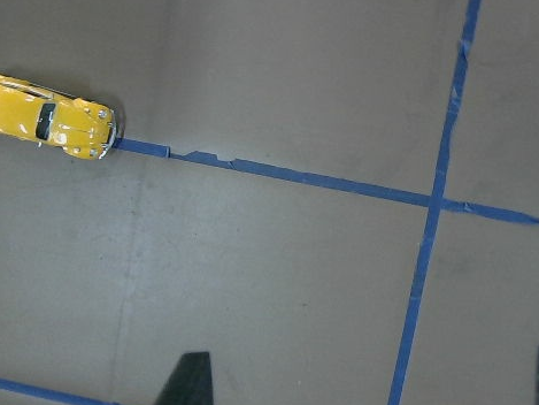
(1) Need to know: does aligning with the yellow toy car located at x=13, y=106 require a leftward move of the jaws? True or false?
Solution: True
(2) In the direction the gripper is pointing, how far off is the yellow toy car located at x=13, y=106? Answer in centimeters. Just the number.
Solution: 27.1
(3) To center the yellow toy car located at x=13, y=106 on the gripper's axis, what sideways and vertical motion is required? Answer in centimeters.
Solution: left by 26.4; up by 7.8
